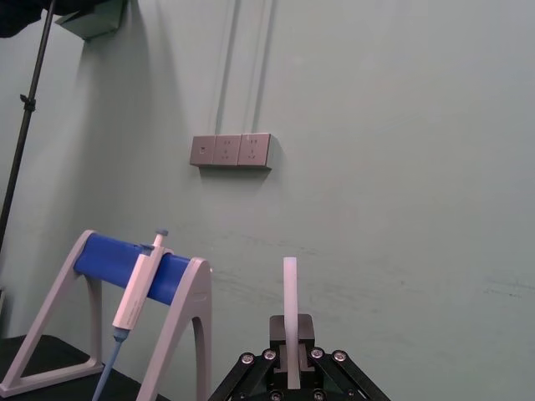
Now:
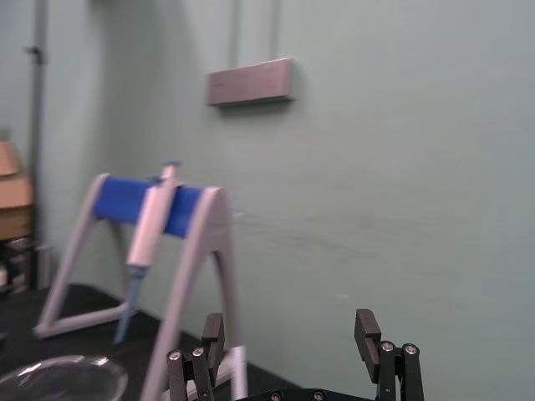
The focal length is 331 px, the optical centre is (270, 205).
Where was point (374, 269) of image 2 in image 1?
[338, 332]
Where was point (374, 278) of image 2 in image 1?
[337, 341]
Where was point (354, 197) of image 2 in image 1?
[321, 263]
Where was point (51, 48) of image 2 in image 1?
[37, 89]
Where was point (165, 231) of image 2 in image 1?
[148, 296]
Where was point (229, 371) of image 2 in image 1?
out of view
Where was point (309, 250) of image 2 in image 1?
[278, 310]
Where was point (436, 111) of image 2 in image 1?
[394, 194]
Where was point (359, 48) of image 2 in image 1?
[331, 133]
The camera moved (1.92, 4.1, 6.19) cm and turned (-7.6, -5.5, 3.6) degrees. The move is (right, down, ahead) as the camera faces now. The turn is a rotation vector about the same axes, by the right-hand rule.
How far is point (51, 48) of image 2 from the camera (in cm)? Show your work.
In image 1: (37, 89)
Lens distortion: small
With the camera's turn undone = (37, 89) rotated by (7.6, 5.5, -3.6) degrees = (63, 60)
Parallax in x = 63 - 51 = 12 px
Pixels from centre = 63 - 270 = -207 px
Depth = (focal length · move right - pixels from centre · move ahead) / parallax = (331 · 1.92 - (-207) · 6.19) / 12 = (635.52 - (-1281.33)) / 12 = 1916.85 / 12 = 159.7 cm
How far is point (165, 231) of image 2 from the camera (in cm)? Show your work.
In image 1: (148, 296)
Lens distortion: small
With the camera's turn undone = (148, 296) rotated by (7.6, 5.5, -3.6) degrees = (190, 254)
Parallax in x = 190 - 165 = 25 px
Pixels from centre = 190 - 270 = -80 px
Depth = (focal length · move right - pixels from centre · move ahead) / parallax = (331 · 1.92 - (-80) · 6.19) / 25 = (635.52 - (-495.2)) / 25 = 1130.72 / 25 = 45.2 cm
